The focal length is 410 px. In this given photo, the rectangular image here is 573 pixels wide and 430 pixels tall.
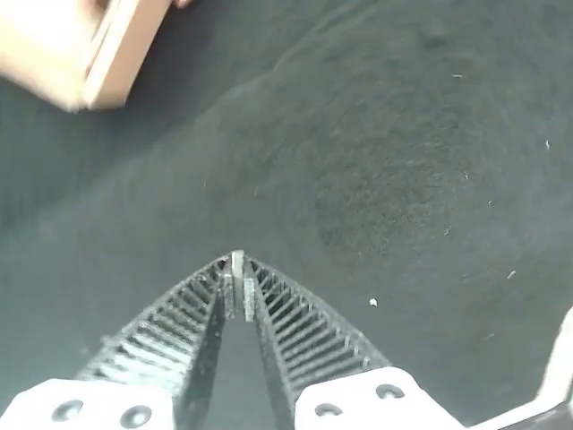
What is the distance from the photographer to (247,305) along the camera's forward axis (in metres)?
0.120

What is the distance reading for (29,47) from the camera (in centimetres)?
17.6

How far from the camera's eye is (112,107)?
19.2 cm

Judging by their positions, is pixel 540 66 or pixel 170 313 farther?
pixel 540 66

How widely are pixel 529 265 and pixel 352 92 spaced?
0.129 meters

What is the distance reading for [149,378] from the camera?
8.3cm

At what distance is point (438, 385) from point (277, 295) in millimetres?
167

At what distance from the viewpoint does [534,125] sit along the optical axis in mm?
198

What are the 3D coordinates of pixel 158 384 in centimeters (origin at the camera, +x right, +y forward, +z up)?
(-2.4, 8.1, -3.5)

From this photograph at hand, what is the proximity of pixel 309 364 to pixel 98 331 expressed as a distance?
0.167 meters

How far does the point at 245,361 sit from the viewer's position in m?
0.223

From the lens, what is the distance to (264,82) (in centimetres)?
19.2

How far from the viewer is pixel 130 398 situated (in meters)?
0.073

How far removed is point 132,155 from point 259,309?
121 mm

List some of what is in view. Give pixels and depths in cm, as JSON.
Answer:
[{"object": "open box", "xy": [117, 46], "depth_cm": 16.8}]

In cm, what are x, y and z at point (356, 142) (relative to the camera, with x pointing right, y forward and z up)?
(3.9, 20.0, 3.2)

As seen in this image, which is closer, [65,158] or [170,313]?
[170,313]
